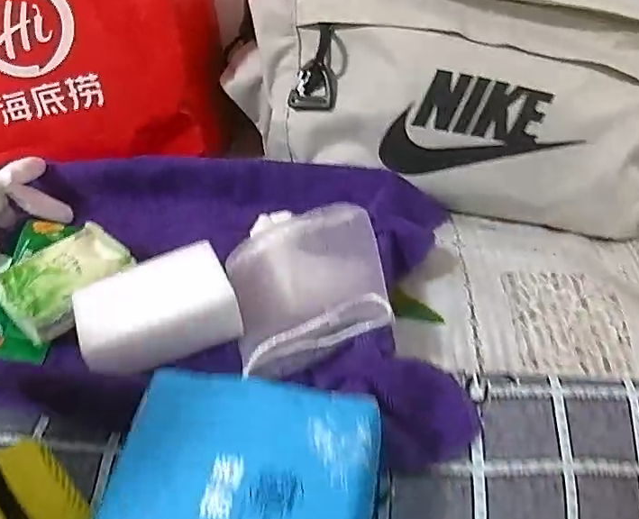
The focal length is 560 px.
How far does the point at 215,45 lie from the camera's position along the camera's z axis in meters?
0.450

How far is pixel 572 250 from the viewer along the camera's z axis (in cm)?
36.8

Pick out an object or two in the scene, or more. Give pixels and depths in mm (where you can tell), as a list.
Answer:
- red bag [52,4]: 339 mm
- beige Nike bag [467,95]: 349 mm
- purple cloth [205,194]: 393 mm
- green packet [61,275]: 288 mm
- white block [156,315]: 259 mm
- clear pouch [314,284]

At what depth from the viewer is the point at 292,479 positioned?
0.163m

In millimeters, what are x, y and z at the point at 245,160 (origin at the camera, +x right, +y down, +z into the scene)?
(-49, -70, 386)

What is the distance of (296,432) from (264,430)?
0.036ft

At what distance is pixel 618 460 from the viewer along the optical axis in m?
0.221

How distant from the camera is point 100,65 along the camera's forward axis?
0.372 metres

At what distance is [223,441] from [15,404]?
0.478ft

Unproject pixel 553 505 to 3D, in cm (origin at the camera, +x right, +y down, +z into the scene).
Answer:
(10.6, 9.7, 20.8)

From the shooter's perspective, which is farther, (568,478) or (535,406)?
(535,406)

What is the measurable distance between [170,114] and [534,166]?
25.8cm

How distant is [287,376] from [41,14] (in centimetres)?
31.2

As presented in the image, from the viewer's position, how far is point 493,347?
29.3cm

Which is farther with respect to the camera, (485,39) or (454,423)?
(485,39)

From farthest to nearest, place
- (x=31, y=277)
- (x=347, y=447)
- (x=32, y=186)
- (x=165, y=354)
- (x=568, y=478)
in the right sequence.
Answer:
(x=32, y=186)
(x=31, y=277)
(x=165, y=354)
(x=568, y=478)
(x=347, y=447)

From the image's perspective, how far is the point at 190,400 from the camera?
190 millimetres

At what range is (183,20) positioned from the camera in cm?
37.2
